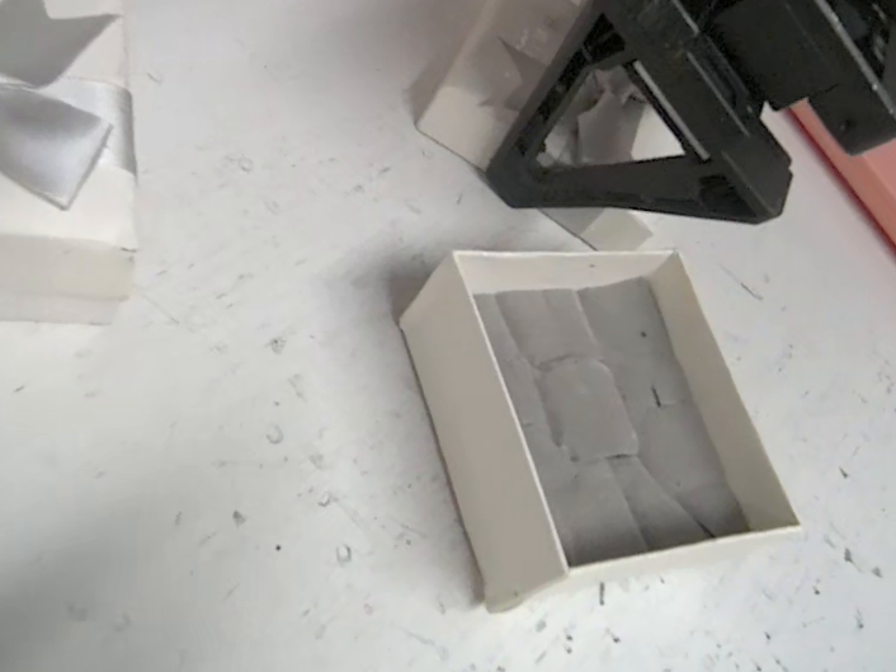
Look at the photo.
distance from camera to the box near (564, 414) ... 0.202 meters.
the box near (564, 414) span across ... 0.077 meters.
